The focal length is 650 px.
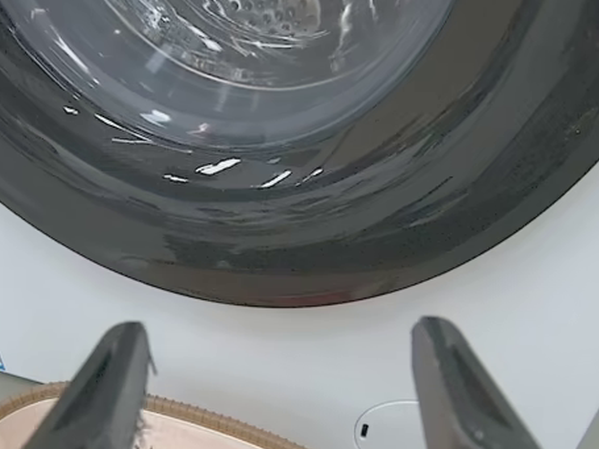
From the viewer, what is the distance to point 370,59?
361 mm

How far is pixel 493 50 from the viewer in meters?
0.308

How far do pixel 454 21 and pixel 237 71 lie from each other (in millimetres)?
153

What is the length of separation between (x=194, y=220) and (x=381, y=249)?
0.127 metres

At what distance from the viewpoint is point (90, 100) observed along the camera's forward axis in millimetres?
432

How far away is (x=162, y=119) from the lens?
1.407 ft

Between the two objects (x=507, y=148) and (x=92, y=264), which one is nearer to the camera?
(x=507, y=148)

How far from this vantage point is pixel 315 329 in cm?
49.3

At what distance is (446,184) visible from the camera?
350mm

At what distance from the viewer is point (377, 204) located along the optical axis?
373 mm

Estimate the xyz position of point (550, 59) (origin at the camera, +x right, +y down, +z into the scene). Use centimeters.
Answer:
(11.4, -7.4, 29.9)

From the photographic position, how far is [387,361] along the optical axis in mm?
495

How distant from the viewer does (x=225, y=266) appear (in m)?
0.434

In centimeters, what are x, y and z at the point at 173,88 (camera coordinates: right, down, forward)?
(-8.3, -8.9, 42.6)

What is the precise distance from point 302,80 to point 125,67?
0.403 ft

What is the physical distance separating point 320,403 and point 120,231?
8.86 inches

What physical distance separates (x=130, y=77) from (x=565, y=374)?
0.361 m

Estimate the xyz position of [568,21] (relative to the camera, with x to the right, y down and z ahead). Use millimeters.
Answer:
(117, -88, 288)

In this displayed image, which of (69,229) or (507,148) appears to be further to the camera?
(69,229)

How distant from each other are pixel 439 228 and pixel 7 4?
0.308 meters
